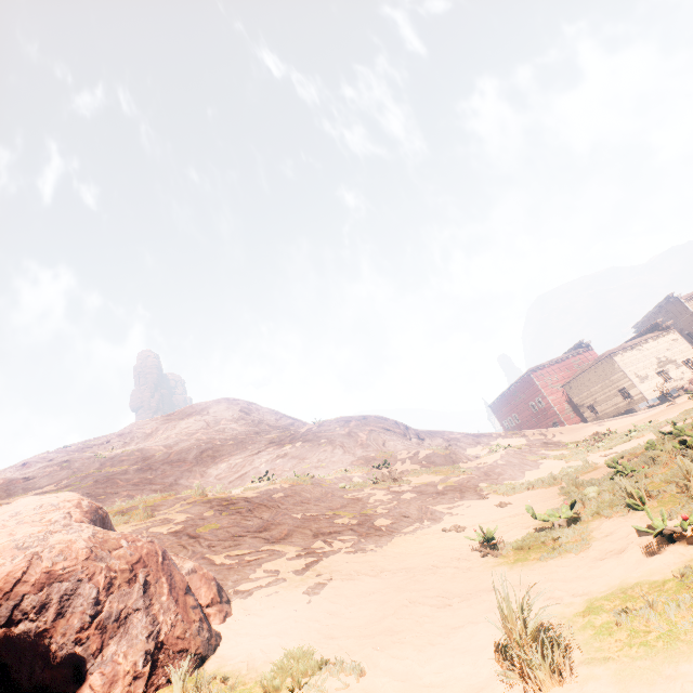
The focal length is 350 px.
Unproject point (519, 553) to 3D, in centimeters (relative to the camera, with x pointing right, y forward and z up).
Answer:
(252, 506, -303)

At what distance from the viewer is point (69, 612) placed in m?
3.55

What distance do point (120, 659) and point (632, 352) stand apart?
52846mm

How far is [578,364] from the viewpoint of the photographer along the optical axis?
53.5 m

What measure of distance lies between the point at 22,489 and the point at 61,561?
27234 millimetres

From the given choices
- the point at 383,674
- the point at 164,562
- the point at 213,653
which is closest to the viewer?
the point at 383,674

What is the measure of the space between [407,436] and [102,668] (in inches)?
1185

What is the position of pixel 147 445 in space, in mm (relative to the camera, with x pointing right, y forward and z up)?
(-16809, 29312, -8382)

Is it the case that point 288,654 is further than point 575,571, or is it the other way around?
point 575,571

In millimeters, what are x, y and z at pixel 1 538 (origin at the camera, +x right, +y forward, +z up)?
(-3962, 3980, -2208)

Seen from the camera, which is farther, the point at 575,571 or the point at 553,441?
the point at 553,441

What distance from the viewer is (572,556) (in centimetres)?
424

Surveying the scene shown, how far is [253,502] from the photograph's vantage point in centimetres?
1042

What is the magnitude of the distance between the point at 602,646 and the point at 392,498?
10.1m

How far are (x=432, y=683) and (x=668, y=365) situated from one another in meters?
53.3

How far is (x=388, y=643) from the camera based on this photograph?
3529 millimetres

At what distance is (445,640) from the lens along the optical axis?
128 inches

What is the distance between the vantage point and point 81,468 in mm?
25266

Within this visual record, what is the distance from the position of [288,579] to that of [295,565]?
2.02 ft

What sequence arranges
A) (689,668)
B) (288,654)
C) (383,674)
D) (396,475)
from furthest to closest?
1. (396,475)
2. (288,654)
3. (383,674)
4. (689,668)

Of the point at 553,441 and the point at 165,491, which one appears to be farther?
the point at 553,441

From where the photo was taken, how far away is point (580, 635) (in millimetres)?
2561

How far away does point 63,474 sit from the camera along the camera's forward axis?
24250 mm
